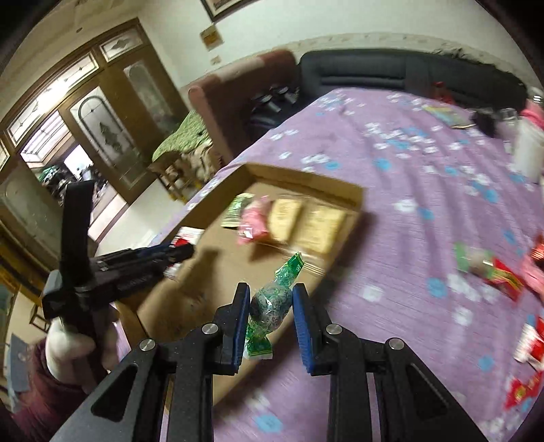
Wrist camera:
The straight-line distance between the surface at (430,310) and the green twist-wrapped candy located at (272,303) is 15.4cm.
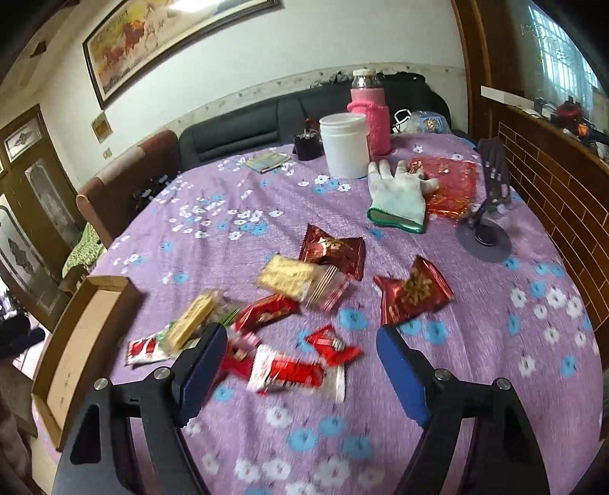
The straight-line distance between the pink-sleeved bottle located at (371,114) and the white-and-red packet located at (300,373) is 43.7cm.
